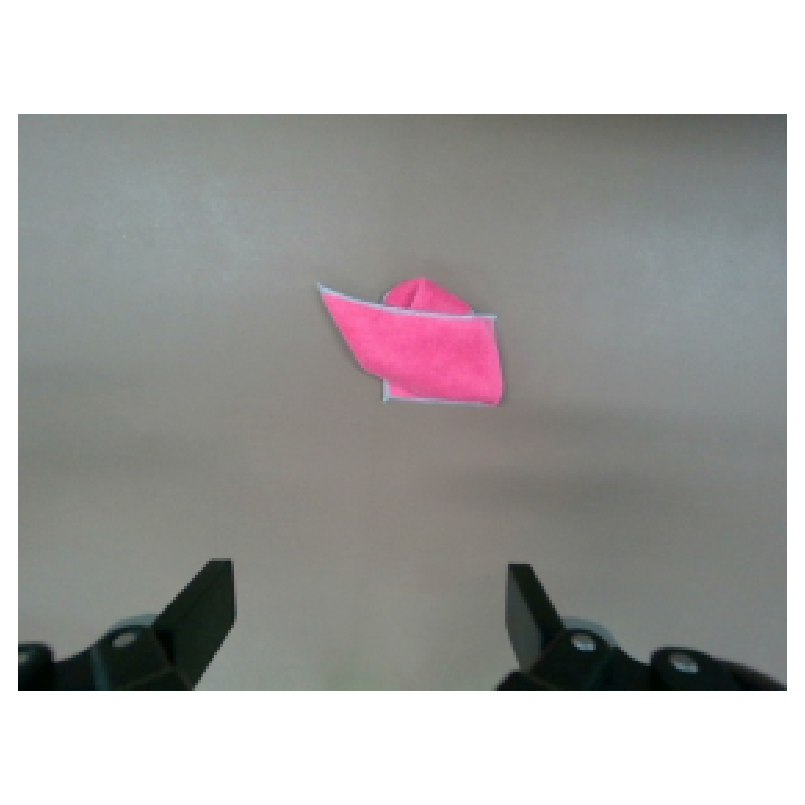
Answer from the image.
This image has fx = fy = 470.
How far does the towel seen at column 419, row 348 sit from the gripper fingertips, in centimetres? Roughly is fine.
37 cm.
